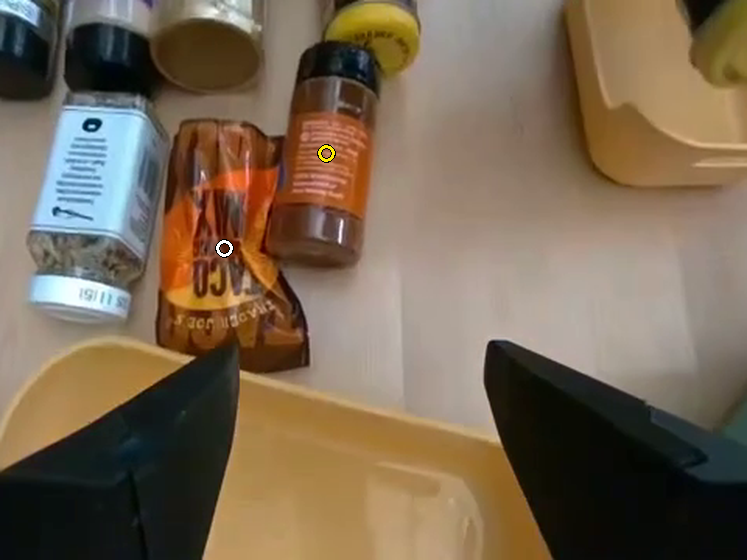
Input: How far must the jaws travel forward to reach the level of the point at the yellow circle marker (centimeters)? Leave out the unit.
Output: 14.1
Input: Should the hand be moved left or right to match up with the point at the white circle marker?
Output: left
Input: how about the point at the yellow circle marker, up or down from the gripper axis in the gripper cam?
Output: up
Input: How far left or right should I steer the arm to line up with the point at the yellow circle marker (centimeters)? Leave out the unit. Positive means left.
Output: 0.6
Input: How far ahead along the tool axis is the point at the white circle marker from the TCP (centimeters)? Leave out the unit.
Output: 13.2
